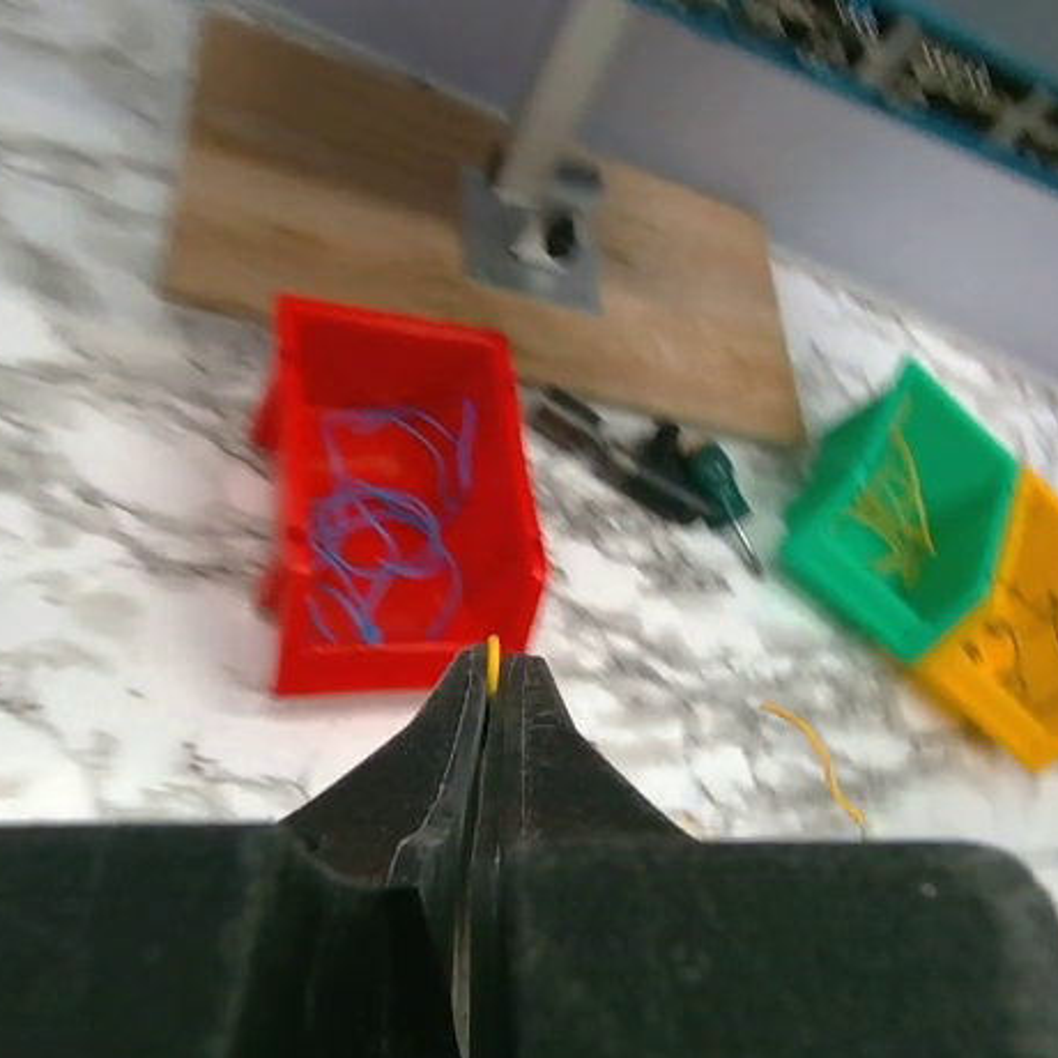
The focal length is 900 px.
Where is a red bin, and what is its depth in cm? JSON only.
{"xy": [410, 557], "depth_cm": 47.8}
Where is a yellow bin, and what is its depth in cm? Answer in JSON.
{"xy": [1029, 668], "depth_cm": 64.6}
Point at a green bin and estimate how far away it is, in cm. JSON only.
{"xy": [900, 516], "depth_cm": 65.2}
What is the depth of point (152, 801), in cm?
38.0
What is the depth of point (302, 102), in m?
0.557
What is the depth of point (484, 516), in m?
0.461
